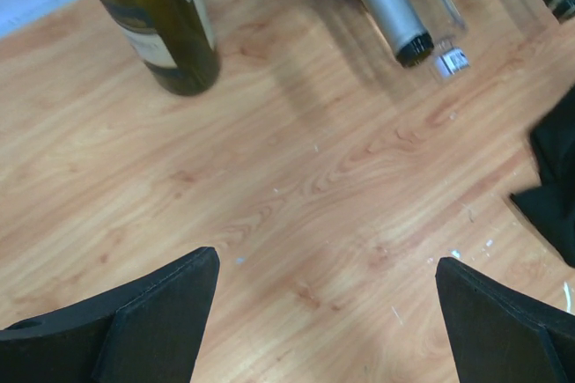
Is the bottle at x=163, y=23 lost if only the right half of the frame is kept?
yes
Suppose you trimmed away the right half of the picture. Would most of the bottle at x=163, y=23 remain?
yes
